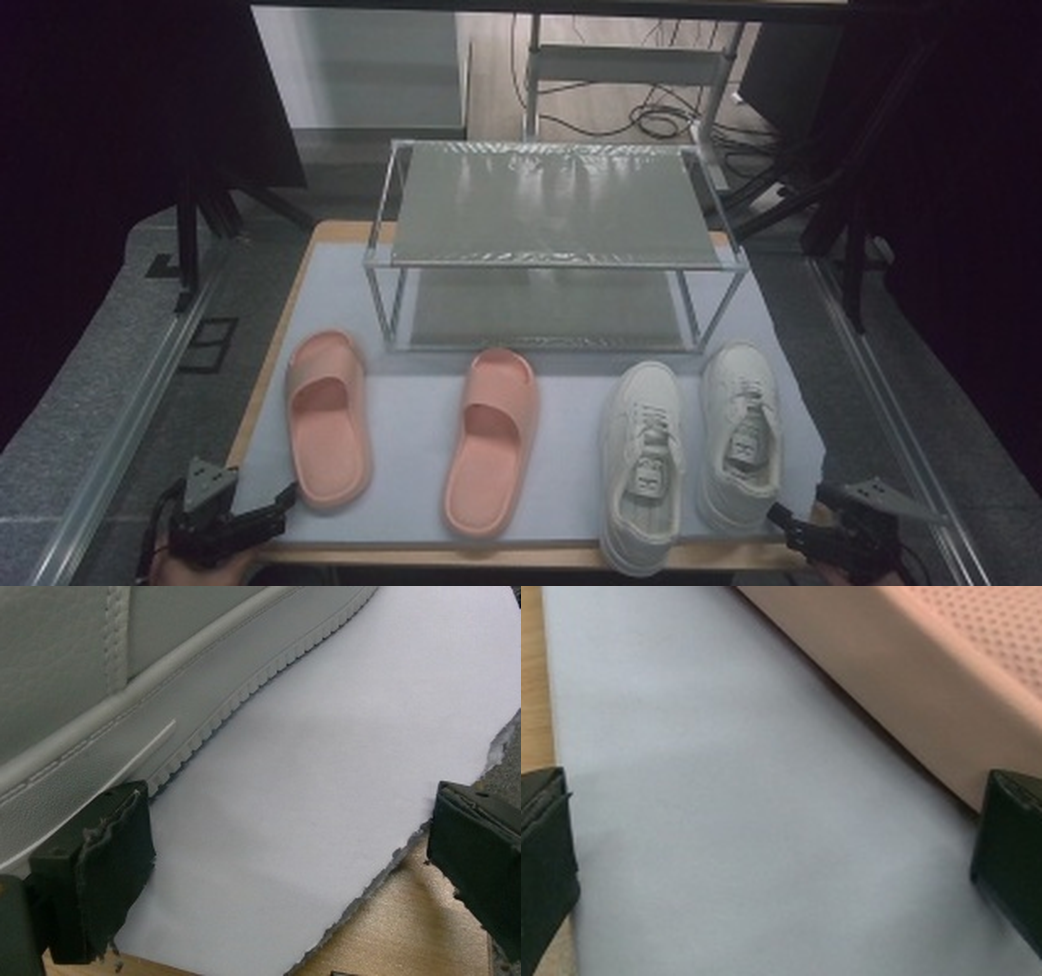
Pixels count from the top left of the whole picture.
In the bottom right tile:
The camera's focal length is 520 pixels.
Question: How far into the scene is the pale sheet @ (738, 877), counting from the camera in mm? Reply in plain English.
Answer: I'd estimate 108 mm.

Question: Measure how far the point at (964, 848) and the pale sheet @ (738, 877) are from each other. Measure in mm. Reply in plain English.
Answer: 48 mm or so.

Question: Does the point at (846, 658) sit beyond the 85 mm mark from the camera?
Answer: Yes

